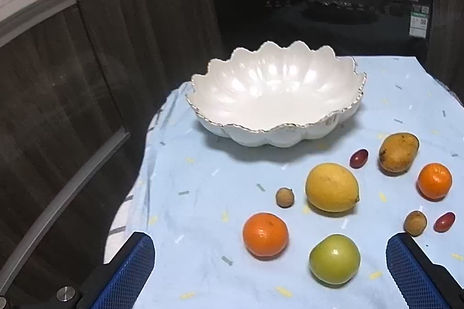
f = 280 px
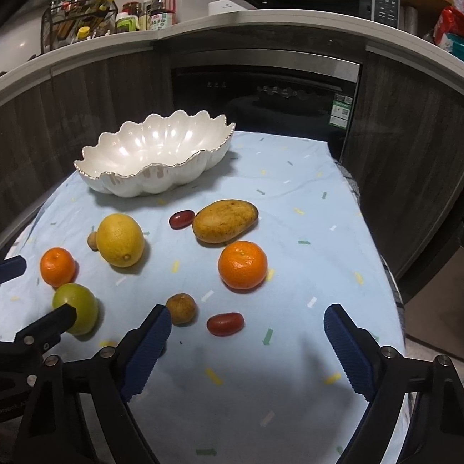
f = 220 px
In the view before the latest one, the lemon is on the right.
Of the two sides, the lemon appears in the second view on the left.
